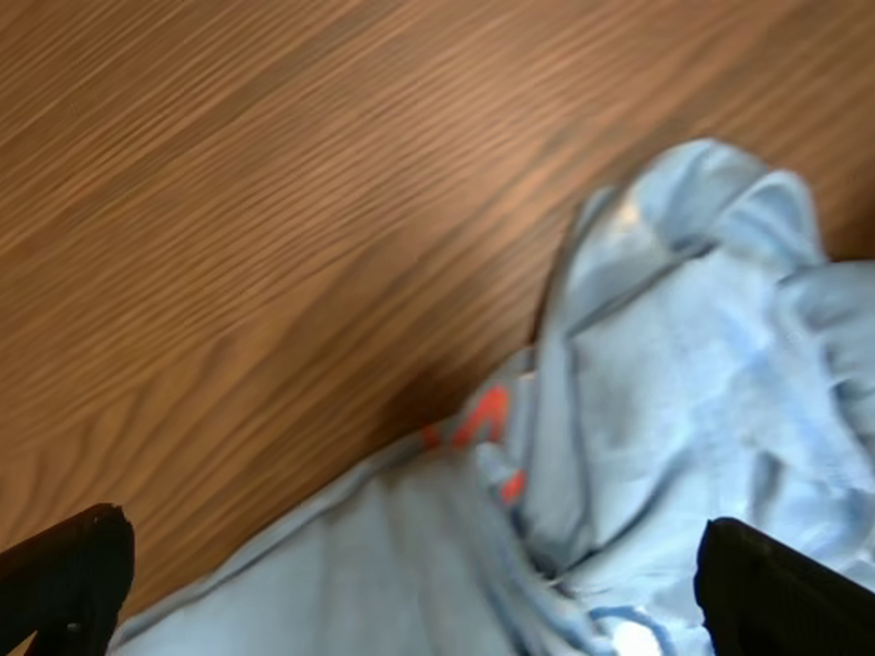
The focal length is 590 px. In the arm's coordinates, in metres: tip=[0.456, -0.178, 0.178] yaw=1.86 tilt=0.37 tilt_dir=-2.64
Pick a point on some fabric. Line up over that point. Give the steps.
Fabric: at (742, 370)
Spot straight below the gripper: (448, 367)
Offset right in the image ≈ 0.115 m
Offset up in the image ≈ 0.008 m
Image right, in the arm's axes = (cos(yaw), sin(yaw)) = (cos(1.86), sin(1.86)) = (-0.285, 0.958)
Image up, in the arm's axes = (-sin(yaw), cos(yaw)) = (-0.958, -0.285)
Move = offset right · image right + offset up · image up = 0.115 · (-0.285, 0.958) + 0.008 · (-0.958, -0.285) = (-0.040, 0.108) m
Goal = tip + move = (0.456, -0.178) + (-0.040, 0.108) = (0.416, -0.070) m
Length of the move = √((-0.040)² + 0.108²) = 0.115 m
Lined up already (within 0.02 m)? 0.115 ≥ 0.02, so no
